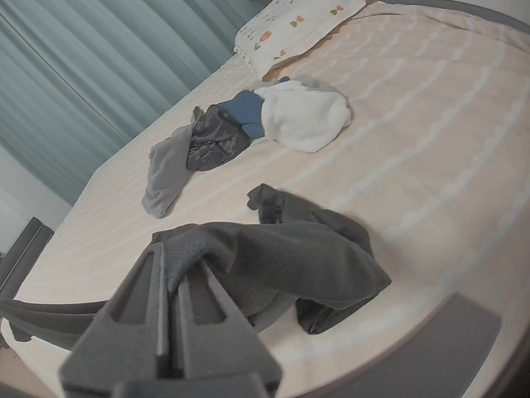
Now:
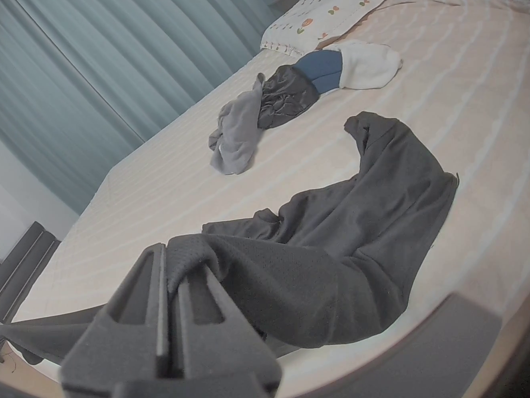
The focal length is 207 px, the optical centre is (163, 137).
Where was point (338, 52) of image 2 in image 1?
[262, 102]
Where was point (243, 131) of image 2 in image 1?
[164, 177]
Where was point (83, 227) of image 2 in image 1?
[62, 232]
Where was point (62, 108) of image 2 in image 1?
[48, 111]
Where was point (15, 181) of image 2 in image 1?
[13, 180]
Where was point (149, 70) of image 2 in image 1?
[126, 73]
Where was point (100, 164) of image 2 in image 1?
[89, 163]
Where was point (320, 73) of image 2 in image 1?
[248, 120]
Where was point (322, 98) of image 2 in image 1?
[252, 146]
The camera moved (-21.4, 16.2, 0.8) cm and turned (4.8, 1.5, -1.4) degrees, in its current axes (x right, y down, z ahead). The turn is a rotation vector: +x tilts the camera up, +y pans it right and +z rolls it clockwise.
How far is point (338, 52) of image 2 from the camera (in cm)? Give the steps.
In image 1: (262, 102)
Lens distortion: too large to triangulate
Depth: about 35.6 cm
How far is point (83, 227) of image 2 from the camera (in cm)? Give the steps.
In image 1: (62, 232)
Lens distortion: too large to triangulate
Depth: about 104.6 cm
